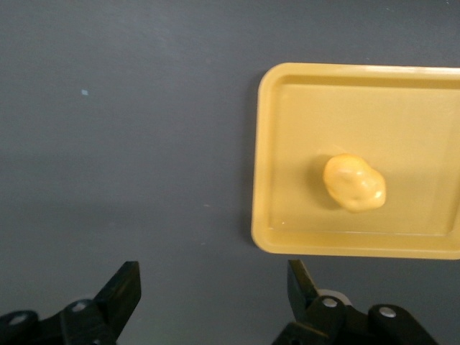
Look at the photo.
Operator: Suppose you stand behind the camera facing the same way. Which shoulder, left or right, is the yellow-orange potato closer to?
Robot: right
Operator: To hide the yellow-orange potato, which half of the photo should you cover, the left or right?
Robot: right
